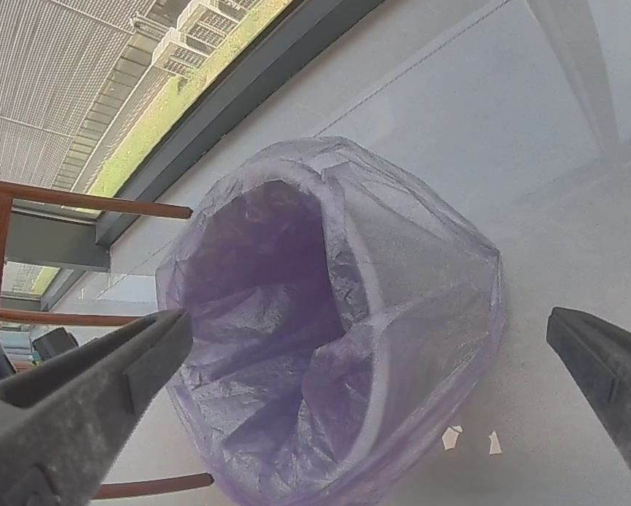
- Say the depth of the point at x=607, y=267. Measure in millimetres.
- Roughly 285 mm.
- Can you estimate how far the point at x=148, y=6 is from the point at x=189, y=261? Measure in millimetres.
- Estimated: 497 mm.
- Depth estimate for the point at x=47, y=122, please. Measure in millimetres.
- Roughly 761 mm from the viewpoint.
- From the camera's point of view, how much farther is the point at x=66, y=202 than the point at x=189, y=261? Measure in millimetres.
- 353 mm behind.
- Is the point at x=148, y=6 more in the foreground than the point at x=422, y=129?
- no
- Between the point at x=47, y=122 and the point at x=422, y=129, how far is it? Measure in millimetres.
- Roughly 841 mm.
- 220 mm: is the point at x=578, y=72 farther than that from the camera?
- yes
